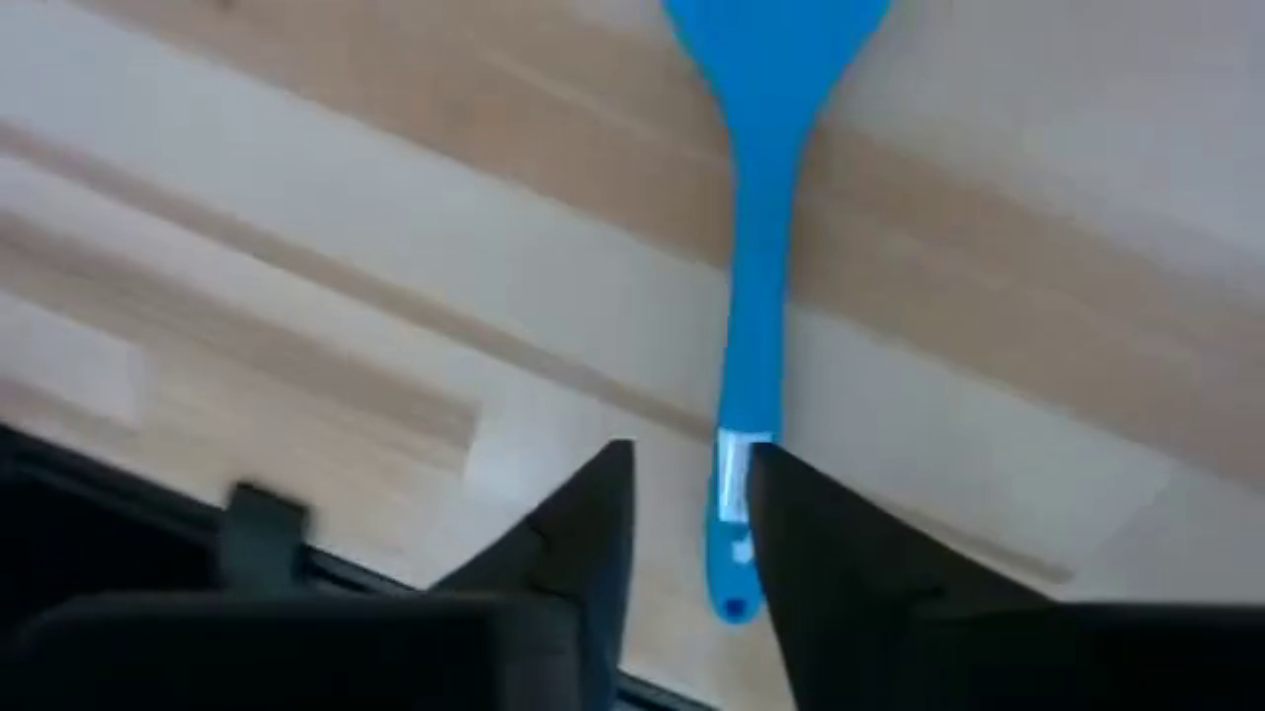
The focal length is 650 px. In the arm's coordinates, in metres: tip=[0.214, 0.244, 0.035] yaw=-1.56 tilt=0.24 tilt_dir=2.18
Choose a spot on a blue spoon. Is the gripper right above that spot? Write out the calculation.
Blue spoon: pixel (775, 48)
Going straight down, the gripper lands at: (716, 368)
Error right in the picture ≈ 0.007 m
Error up in the picture ≈ 0.063 m
Picture right, in the arm's axes = (cos(yaw), sin(yaw)) = (cos(-1.56), sin(-1.56)) = (0.011, -1.000)
Picture up, in the arm's axes = (-sin(yaw), cos(yaw)) = (1.000, 0.011)
Move = error right × picture right + error up × picture up = 0.007 × (0.011, -1.000) + 0.063 × (1.000, 0.011) = (0.063, -0.006) m
New position = tip + move = (0.214, 0.244) + (0.063, -0.006) = (0.277, 0.238) m
Length of the move = √(0.063² + (-0.006)²) = 0.063 m
Lined up (within 0.02 m)? 0.063 ≥ 0.02, so no
